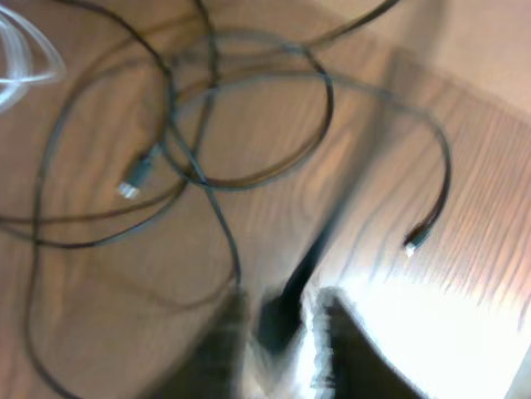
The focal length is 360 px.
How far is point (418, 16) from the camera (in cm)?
34.8
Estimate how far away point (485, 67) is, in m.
0.36
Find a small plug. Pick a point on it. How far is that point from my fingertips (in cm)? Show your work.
Where the fingertips would meet: pixel (274, 330), depth ~ 9.5 cm
Small plug: pixel (139, 170), depth ~ 33.9 cm
Forward = object depth - fingertip depth = 33.9 - 9.5 = 24.4 cm
Right of the fingertips ~ -12.8 cm
Down from the fingertips ~ -6.1 cm
Total distance = sqrt(forward**2 + right**2 + down**2) = sqrt(24.4**2 + (-12.8)**2 + (-6.1)**2) = 28.2 cm
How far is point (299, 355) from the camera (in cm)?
36.1
